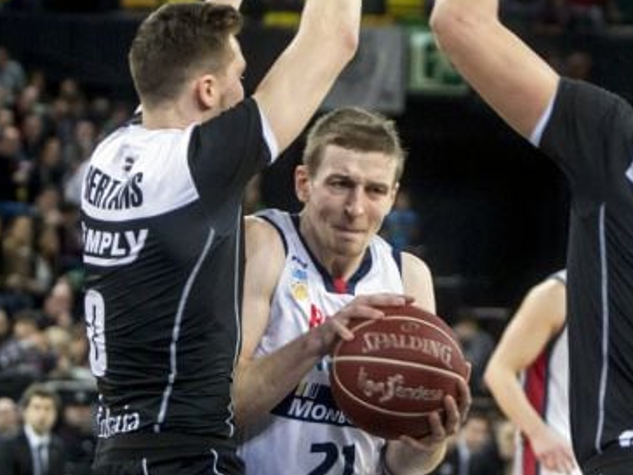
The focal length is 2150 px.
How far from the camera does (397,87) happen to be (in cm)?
2356

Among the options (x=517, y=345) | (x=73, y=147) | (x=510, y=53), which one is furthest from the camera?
(x=73, y=147)

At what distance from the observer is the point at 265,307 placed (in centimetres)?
595

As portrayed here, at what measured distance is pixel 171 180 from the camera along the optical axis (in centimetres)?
532

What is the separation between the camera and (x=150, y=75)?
18.0 feet

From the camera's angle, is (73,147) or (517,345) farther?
(73,147)

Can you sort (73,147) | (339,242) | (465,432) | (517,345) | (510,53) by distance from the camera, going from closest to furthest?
1. (510,53)
2. (339,242)
3. (517,345)
4. (465,432)
5. (73,147)

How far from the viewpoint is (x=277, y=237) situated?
6077 millimetres

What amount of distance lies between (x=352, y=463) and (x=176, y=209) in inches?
43.3

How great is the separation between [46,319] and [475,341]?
365 cm

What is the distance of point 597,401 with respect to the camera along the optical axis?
494 cm

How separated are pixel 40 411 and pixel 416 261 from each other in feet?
24.7

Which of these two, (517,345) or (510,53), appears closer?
(510,53)

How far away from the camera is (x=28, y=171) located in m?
21.0

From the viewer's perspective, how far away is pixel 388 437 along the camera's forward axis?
5581mm

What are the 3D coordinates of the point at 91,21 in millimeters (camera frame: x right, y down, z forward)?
(-2523, -2416, 24065)

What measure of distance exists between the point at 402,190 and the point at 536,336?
1670cm

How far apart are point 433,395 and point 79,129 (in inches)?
657

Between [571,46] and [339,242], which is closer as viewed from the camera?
[339,242]

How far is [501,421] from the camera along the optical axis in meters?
15.3

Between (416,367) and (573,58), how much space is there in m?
18.8

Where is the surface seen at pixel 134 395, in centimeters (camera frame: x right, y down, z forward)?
(-46, 40, 544)

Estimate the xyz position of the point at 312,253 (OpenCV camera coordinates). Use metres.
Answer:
(-0.01, 0.04, 6.12)
